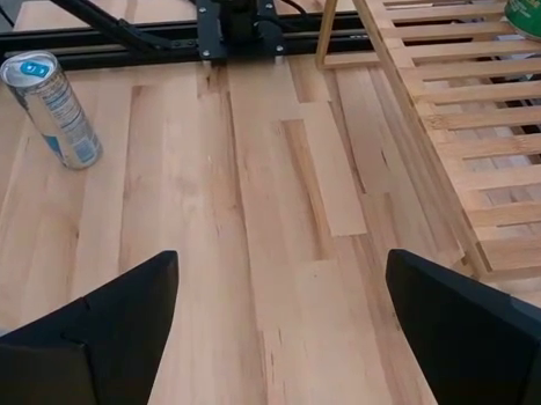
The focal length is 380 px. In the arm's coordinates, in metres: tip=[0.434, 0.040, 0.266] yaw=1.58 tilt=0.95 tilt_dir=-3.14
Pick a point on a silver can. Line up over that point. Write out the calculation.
Silver can: at (31, 74)
Going straight down, the gripper lands at: (263, 387)
Gap right in the picture ≈ -0.216 m
Gap up in the picture ≈ 0.246 m
Picture right, in the arm's axes = (cos(yaw), sin(yaw)) = (cos(1.58), sin(1.58)) = (-0.009, 1.000)
Picture up, in the arm's axes = (-sin(yaw), cos(yaw)) = (-1.000, -0.009)
Move = gap right · picture right + gap up · picture up = -0.216 · (-0.009, 1.000) + 0.246 · (-1.000, -0.009) = (-0.244, -0.218) m
Target = tip + move = (0.434, 0.040) + (-0.244, -0.218) = (0.190, -0.178) m
Length of the move = √((-0.244)² + (-0.218)²) = 0.327 m
Lined up before the move (within 0.02 m)? 0.327 ≥ 0.02, so no
